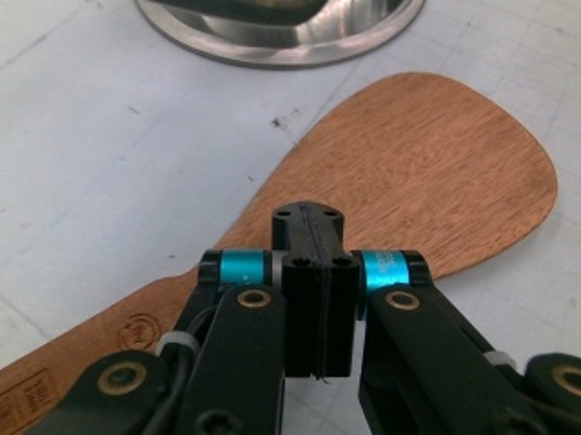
what depth is the spot at pixel (334, 176) at
I need it in centimeters. A rough figure will do.
The camera sees the spot at pixel (334, 176) at a depth of 12 centimeters.
Distance of the spot at pixel (353, 292) from the lens, in centimeters? A rough figure will do.
Along the camera's viewing axis, the spot at pixel (353, 292) is 7 centimeters out.
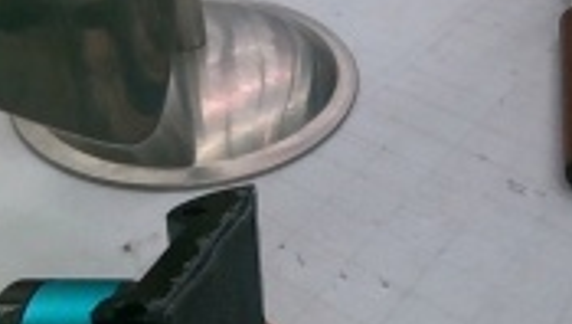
what depth is the spot at pixel (504, 116) at
I need it in centimeters. A rough figure will do.
The camera sees the spot at pixel (504, 116) at a depth of 31 centimeters.
Distance of the spot at pixel (495, 247) from the lens, in centimeters? A rough figure will do.
Along the camera's viewing axis, the spot at pixel (495, 247) is 25 centimeters out.
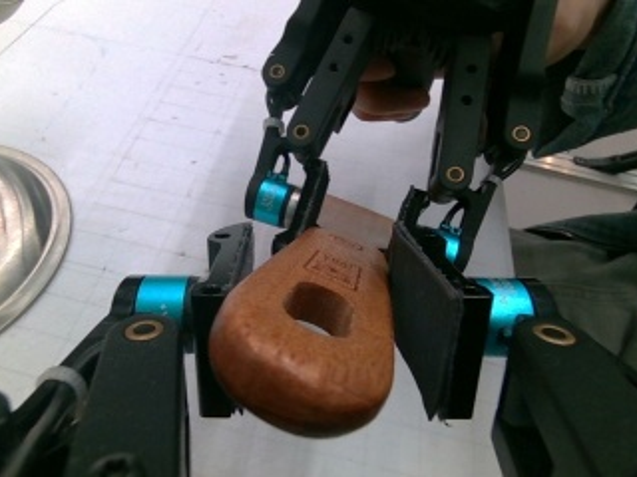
what depth is the spot at pixel (239, 420) at
I need it in centimeters. A rough figure will do.
The camera sees the spot at pixel (239, 420) at a depth of 18 centimeters.
Distance of the spot at pixel (265, 446) from the lens, in centimeters? A rough figure will do.
Along the camera's viewing axis, the spot at pixel (265, 446) is 18 centimeters out.
